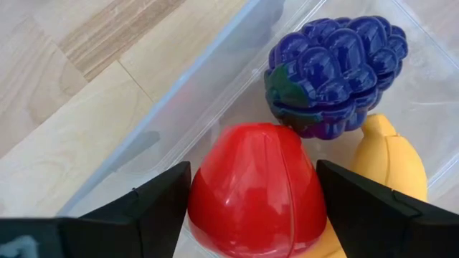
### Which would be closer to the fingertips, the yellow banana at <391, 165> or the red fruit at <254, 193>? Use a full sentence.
Of the yellow banana at <391, 165> and the red fruit at <254, 193>, the one the claw is nearest to is the red fruit.

